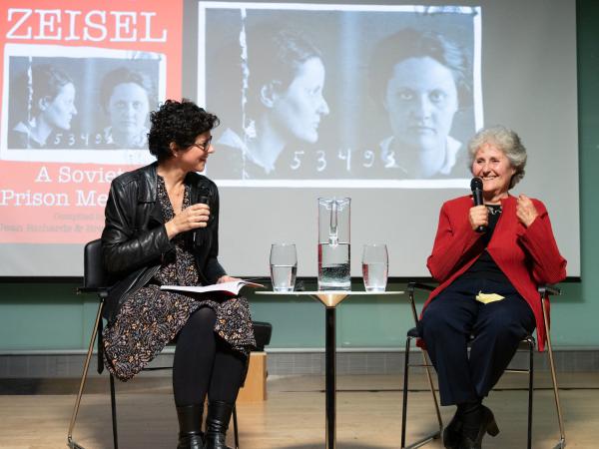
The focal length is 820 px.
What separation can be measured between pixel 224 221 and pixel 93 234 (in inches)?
27.5

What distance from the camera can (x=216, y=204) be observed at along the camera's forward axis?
2859 millimetres

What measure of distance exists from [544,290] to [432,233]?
186cm

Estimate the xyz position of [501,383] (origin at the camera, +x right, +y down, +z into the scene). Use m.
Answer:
(1.06, 0.83, 4.27)

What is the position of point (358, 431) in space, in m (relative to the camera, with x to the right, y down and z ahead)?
(0.23, 0.79, 3.12)

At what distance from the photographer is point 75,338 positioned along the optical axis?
14.7 feet

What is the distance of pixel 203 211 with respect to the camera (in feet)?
8.38

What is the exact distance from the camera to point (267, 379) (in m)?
4.31

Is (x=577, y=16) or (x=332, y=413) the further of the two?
(x=577, y=16)

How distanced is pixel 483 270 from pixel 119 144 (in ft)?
7.63

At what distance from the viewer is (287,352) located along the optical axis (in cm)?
445

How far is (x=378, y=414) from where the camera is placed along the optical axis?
3490 mm

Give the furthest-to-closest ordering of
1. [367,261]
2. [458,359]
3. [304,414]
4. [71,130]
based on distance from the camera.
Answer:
[71,130]
[304,414]
[458,359]
[367,261]

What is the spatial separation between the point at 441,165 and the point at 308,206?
0.76 meters

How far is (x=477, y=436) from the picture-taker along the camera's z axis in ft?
8.23

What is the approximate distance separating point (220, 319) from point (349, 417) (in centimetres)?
121

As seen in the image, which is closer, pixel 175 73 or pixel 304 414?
pixel 304 414

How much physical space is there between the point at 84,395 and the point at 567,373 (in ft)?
8.50

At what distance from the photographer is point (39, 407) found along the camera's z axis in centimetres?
375

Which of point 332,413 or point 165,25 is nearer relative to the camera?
point 332,413

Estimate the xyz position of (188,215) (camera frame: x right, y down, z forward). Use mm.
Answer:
(-348, -30, 2551)

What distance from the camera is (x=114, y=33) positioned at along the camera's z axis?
14.5ft

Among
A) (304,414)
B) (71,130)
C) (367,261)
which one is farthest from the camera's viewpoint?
(71,130)
